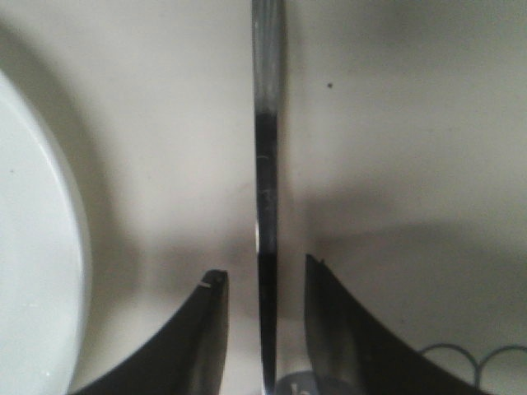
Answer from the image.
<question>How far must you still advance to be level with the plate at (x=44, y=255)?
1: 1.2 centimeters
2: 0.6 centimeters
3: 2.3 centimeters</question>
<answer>3</answer>
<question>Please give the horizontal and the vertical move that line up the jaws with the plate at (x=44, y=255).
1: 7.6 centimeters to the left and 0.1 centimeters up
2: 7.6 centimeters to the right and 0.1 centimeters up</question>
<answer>1</answer>
